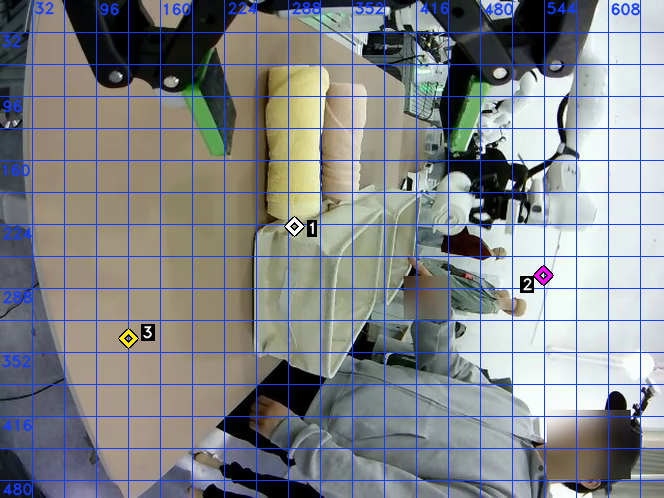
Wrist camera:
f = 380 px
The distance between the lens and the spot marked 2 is 183.9in.
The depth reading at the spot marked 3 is 13.4in.
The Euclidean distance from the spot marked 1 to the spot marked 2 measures 201.6in.
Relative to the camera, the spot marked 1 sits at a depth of 21.7in.
